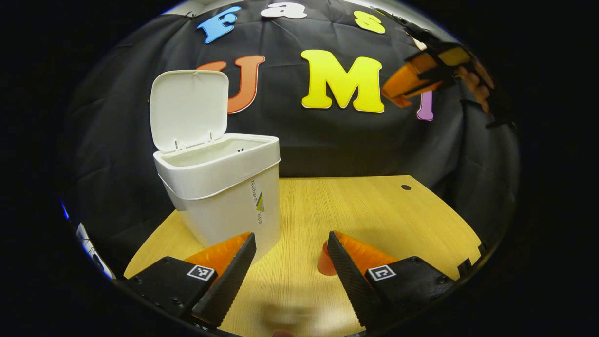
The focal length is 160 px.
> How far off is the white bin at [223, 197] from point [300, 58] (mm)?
A straight line from point [300, 58] to the white bin at [223, 197] would be 594 mm long.
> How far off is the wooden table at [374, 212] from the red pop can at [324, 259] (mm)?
A straight line from the red pop can at [324, 259] to the wooden table at [374, 212] would be 304 mm long.
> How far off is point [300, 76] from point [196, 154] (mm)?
A straight line from point [196, 154] to point [300, 76] would be 461 mm long.
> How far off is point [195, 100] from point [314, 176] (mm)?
A straight line from point [314, 176] to point [195, 100] would be 567 mm long.
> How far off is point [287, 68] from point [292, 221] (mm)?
A straight line from point [292, 221] to point [287, 68] would be 603 mm long.
